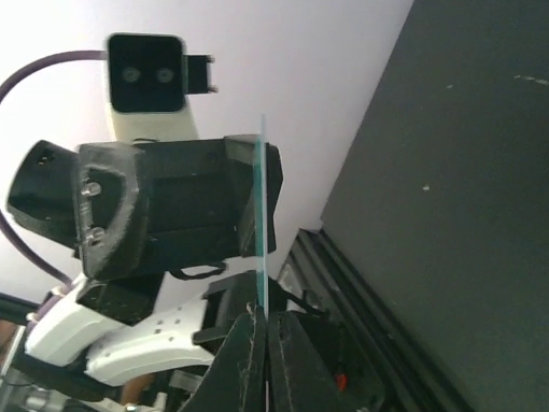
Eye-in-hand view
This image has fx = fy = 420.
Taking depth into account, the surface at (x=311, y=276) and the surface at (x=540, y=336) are 36.6 cm apart.
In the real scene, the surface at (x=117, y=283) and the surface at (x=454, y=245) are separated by 26.9 cm, point to point.
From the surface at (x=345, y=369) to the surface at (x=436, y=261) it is 14.1 cm.
